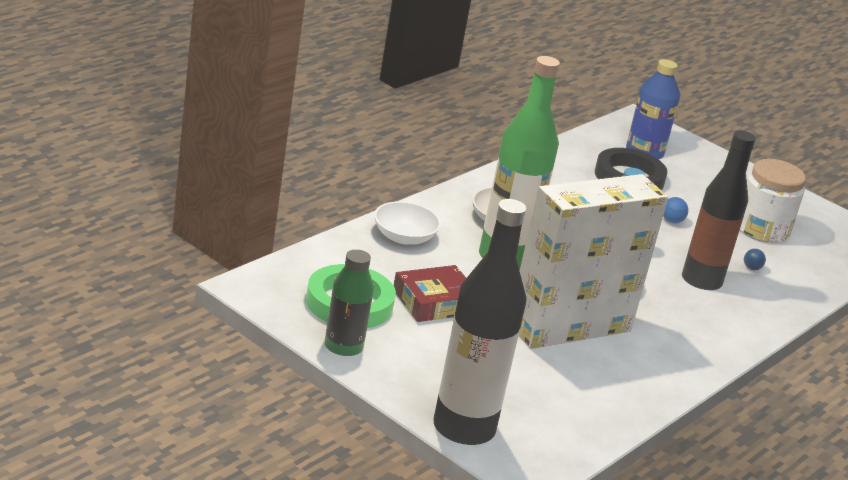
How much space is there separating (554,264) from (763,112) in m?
2.822

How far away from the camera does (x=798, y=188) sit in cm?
232.5

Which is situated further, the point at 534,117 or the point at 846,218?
the point at 846,218

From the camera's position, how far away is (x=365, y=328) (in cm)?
193.7

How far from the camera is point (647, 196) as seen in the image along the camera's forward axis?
1978 mm

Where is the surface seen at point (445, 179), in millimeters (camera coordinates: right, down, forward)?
(54, -152, 3957)

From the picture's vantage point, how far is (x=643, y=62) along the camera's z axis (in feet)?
15.738

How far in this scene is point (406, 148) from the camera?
4066mm

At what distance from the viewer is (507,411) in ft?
6.227

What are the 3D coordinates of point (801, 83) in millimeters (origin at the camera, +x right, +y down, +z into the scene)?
(1163, -482, 4855)

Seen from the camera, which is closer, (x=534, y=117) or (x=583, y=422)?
(x=583, y=422)

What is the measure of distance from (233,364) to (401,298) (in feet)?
3.791

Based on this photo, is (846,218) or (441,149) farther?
(441,149)

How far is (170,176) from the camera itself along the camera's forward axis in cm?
375.0

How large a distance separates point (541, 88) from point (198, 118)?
4.718ft

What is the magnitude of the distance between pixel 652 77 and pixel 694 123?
2024mm

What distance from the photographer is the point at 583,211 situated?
193.0cm
